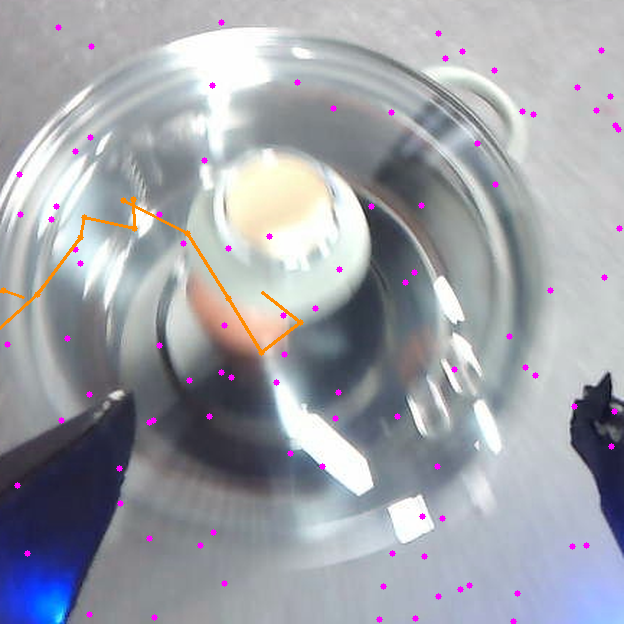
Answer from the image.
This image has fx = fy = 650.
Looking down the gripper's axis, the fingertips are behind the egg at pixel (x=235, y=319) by 13.2 cm.
